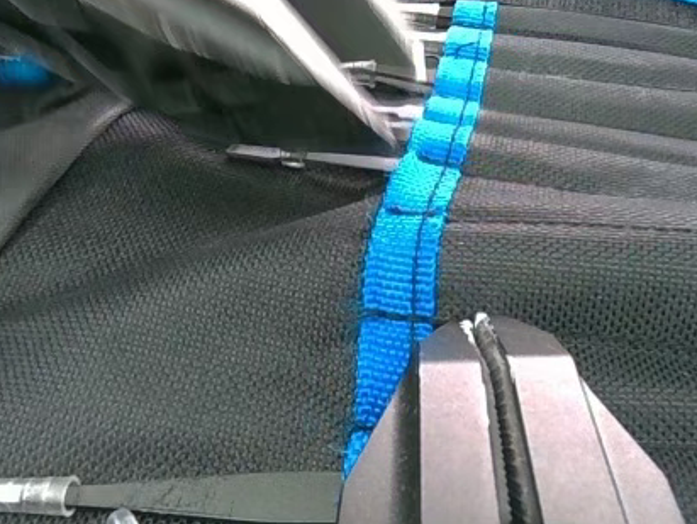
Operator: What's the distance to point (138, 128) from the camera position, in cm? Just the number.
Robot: 15.0
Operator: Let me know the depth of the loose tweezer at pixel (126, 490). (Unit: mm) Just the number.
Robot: 100
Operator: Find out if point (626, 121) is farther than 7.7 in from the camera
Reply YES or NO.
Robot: NO
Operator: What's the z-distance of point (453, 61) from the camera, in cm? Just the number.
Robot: 16.6
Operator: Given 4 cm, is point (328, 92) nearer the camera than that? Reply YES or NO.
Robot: NO
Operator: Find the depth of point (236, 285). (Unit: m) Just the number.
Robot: 0.119
